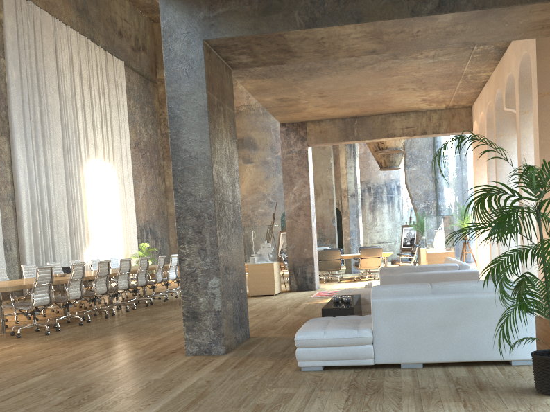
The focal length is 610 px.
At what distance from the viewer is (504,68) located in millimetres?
9639

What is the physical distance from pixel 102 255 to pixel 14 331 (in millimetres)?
12392

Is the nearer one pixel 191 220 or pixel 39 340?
pixel 191 220

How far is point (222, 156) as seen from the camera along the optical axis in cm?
692

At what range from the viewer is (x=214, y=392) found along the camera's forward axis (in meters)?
4.70

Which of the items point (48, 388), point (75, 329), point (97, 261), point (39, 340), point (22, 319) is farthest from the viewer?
point (97, 261)

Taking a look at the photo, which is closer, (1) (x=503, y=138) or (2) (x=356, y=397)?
(2) (x=356, y=397)

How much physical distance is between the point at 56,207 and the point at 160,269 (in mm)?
7135

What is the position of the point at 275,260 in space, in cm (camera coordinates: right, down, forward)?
(0, 265, 2974)

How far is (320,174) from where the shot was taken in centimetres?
2103

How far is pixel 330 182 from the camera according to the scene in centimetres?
2095

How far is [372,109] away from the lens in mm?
13177

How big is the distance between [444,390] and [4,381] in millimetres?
4072

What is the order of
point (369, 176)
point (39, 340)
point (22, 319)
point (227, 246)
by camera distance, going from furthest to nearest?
point (369, 176), point (22, 319), point (39, 340), point (227, 246)

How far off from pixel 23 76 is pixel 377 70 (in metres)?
12.2

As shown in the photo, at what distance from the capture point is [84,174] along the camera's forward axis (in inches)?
836

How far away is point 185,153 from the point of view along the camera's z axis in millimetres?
6546

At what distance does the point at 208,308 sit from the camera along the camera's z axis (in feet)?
21.1

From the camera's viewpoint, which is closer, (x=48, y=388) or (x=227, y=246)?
(x=48, y=388)

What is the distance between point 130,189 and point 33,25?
7.35 m

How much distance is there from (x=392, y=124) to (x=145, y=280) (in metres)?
6.37

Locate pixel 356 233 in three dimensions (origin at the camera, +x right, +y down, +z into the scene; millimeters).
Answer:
(2666, 890, 19975)

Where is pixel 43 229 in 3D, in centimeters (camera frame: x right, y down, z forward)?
(-687, 73, 1854)
